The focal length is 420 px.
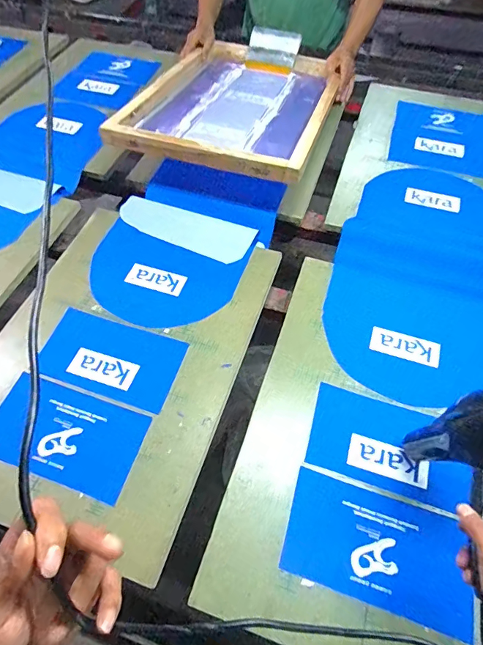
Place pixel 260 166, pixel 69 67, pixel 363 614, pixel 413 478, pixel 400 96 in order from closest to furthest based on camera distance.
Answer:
1. pixel 363 614
2. pixel 413 478
3. pixel 260 166
4. pixel 400 96
5. pixel 69 67

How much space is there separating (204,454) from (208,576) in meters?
0.166

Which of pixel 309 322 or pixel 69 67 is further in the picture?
pixel 69 67

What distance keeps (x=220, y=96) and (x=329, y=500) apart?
1.041m

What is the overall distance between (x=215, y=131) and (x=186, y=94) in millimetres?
234

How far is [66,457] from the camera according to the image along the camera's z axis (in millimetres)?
658

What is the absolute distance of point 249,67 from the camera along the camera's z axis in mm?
1273

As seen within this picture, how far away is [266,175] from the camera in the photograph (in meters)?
0.875

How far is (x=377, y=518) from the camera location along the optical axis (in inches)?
23.80

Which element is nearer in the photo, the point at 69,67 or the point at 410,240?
the point at 410,240

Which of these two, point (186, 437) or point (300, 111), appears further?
point (300, 111)

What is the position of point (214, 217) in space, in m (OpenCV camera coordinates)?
(-0.066, -0.251, 0.993)

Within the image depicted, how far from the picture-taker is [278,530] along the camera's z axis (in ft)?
1.947

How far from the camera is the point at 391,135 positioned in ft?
3.628

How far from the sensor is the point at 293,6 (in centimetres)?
127.8

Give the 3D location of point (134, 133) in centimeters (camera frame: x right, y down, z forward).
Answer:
(-23.9, -42.2, 92.7)

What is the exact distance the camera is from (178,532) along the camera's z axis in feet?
2.013

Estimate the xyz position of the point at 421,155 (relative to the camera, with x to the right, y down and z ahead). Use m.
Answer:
(0.463, -0.427, 1.068)

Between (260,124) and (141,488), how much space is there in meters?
0.873

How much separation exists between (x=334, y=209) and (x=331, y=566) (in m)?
0.712

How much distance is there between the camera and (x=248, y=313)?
0.809m

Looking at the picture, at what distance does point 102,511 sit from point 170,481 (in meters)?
0.105

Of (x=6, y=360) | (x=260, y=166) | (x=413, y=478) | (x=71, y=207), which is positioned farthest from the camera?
(x=71, y=207)
